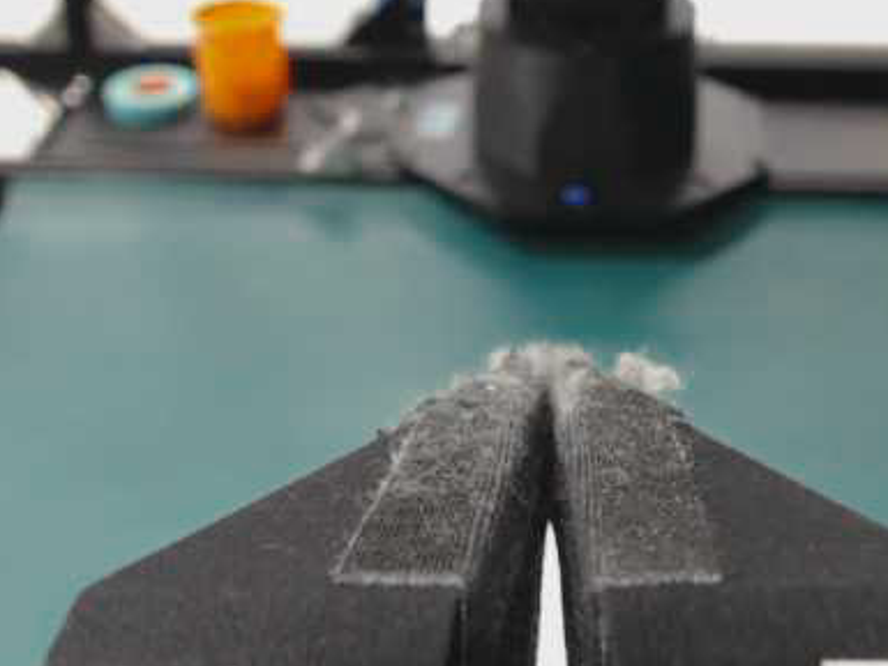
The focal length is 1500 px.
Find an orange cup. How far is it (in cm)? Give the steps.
Pixel: (243, 61)
Edges: (197, 68), (287, 64)
Size in pixels = sqrt((287 - 197)^2 + (68 - 64)^2) = 90 px
Real size ≈ 5.5 cm
Distance from the camera = focal length * real size / size in pixels = 1500 * 5.5 / 90 = 91.7 cm
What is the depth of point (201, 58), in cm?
92.1
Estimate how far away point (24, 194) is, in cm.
82.6
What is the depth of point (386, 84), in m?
1.00
